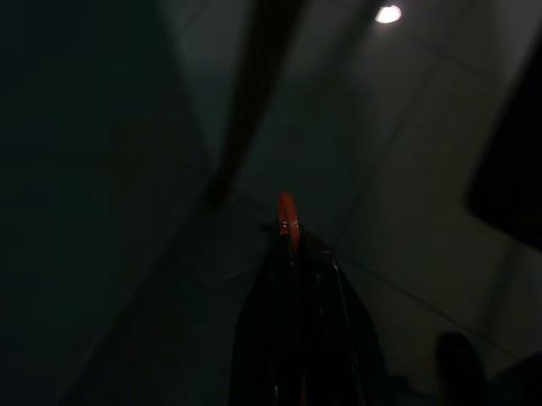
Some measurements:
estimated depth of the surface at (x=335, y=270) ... 3.5 in
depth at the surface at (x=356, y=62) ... 32.4 in
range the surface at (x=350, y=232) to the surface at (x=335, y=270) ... 25.0 in
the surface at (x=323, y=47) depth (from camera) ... 32.6 in
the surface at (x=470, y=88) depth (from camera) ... 32.3 in
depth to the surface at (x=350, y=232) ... 27.7 in
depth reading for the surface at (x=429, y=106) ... 31.8 in
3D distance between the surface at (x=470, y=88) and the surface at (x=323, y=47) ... 14.6 in
